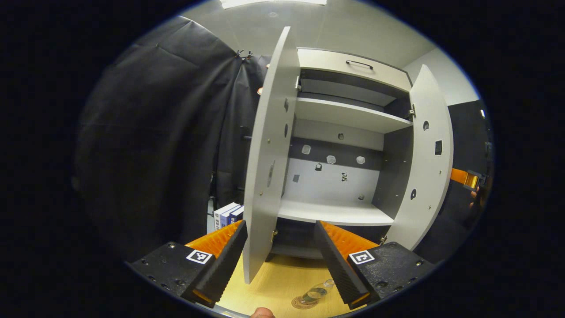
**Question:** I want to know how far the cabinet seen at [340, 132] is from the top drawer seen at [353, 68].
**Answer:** It's about 367 millimetres.

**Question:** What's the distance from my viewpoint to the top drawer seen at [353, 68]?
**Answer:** Its depth is about 352 millimetres.

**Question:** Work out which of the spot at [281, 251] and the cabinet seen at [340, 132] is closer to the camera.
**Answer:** Pretty sure it's the spot at [281, 251].

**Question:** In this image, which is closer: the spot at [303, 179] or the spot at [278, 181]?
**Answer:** I'd say the spot at [278, 181].

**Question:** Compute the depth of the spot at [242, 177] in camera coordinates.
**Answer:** Roughly 794 millimetres.

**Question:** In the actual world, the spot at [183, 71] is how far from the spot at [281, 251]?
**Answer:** It's about 882 millimetres.

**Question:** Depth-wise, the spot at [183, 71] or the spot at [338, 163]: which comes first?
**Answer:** The closer one is the spot at [183, 71].

